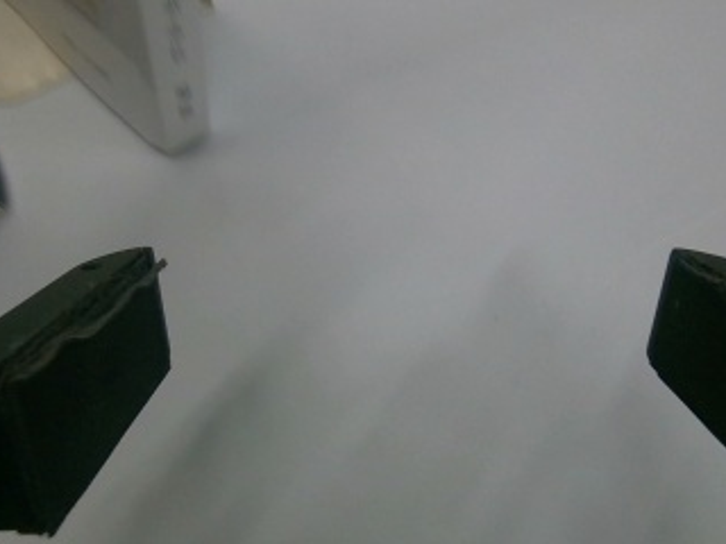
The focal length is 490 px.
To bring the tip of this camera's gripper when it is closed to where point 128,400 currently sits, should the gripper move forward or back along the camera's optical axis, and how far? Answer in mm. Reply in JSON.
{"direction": "back", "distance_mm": 34}

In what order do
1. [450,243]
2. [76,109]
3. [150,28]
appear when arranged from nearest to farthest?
[150,28] → [450,243] → [76,109]

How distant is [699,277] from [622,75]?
13.4 cm

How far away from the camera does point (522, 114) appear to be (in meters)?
0.168

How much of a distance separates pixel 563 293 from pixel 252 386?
0.088 meters

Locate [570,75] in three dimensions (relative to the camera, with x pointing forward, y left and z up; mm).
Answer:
(178, -76, 72)

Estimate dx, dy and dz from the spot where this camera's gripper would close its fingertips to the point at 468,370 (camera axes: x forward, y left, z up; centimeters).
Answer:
(1.4, -1.4, -2.3)

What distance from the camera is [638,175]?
157 millimetres

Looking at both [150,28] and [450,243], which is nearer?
[150,28]

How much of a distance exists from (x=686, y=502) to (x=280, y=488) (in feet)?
0.309

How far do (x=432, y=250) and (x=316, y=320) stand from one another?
3.9 cm

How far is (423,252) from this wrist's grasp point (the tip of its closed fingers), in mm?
32

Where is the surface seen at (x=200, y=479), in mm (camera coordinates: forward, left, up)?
(113, 37, -47)

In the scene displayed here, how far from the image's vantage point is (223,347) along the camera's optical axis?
0.419 feet

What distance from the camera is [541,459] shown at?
4.56 inches

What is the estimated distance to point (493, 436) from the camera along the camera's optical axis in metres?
0.118

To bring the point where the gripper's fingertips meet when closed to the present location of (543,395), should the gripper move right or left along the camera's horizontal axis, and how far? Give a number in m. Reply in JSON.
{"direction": "right", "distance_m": 0.033}

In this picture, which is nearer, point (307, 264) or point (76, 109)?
point (307, 264)

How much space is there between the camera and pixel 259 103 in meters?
0.168

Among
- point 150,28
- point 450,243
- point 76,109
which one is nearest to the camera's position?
point 150,28

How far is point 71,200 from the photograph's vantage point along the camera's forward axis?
14.9 centimetres

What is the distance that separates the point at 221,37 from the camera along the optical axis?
0.603ft

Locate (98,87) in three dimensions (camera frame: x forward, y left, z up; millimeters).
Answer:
(162, 86, 61)

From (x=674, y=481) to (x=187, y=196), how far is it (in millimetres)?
151

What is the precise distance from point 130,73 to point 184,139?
23 millimetres

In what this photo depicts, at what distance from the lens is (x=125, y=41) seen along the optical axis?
12.9cm

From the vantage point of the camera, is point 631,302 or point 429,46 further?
point 429,46
